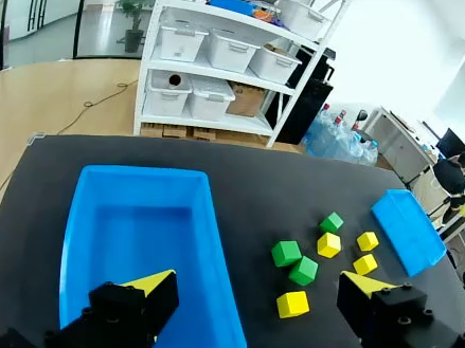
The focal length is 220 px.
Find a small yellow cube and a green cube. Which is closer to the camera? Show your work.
Small yellow cube: at (365, 264), depth ≈ 35.9 cm
Green cube: at (285, 252), depth ≈ 31.2 cm
Comparison: 31.2 < 35.9
Closer: green cube
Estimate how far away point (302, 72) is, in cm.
152.3
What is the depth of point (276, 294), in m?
0.290
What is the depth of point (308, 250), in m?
0.368
